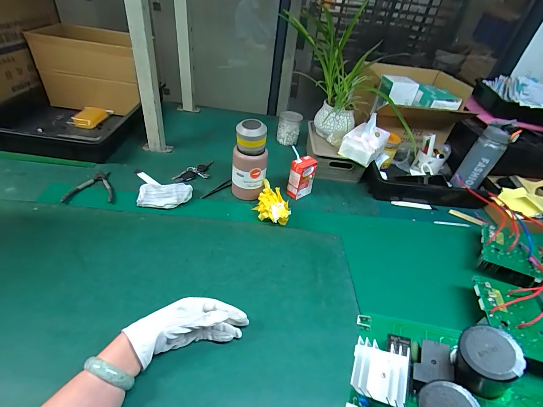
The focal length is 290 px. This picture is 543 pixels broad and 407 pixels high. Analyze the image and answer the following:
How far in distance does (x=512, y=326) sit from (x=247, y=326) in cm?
46.7

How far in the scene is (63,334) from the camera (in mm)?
457

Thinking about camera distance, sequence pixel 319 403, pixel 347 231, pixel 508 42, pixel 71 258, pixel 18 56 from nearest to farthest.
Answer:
pixel 319 403, pixel 71 258, pixel 347 231, pixel 18 56, pixel 508 42

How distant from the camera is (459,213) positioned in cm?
84.0

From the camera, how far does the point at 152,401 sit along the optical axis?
1.306 feet

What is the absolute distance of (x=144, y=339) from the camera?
0.405 meters

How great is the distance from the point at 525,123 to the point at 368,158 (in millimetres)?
611

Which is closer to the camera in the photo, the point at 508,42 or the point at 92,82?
the point at 92,82

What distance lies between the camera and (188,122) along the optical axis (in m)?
1.086

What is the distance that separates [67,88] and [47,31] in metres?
0.160

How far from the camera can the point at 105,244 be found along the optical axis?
0.589m

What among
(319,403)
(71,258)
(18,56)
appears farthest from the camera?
(18,56)

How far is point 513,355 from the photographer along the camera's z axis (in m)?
0.182

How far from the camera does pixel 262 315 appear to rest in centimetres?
52.2

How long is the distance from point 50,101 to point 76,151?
36.4 centimetres

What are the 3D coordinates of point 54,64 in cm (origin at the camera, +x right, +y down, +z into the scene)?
(-67.2, -43.0, 88.8)

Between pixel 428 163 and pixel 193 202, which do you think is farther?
pixel 428 163

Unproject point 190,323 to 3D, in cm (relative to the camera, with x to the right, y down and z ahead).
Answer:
(-12.1, 17.8, 42.5)

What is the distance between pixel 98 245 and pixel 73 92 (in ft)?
2.130

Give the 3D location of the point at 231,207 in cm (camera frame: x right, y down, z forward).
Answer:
(-10.2, 1.0, 74.0)

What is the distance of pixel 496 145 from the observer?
2.579 feet

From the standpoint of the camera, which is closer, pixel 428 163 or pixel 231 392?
pixel 231 392

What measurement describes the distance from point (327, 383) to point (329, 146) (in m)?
0.663
